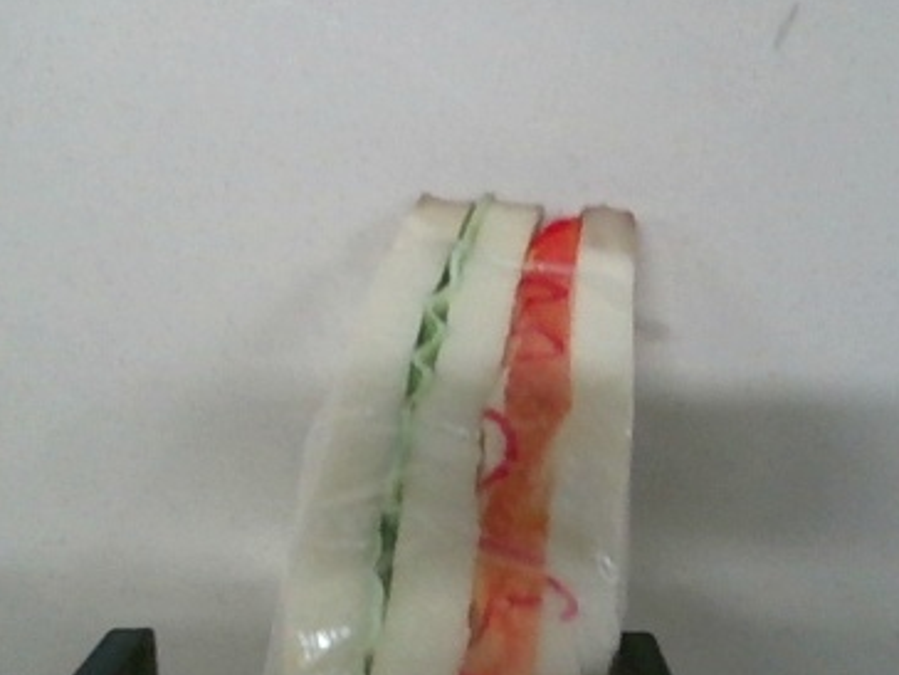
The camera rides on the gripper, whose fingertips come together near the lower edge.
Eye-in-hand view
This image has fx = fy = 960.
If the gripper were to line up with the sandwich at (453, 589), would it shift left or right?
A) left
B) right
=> B)
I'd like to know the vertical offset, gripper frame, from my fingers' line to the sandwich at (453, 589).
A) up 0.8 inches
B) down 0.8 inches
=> A)
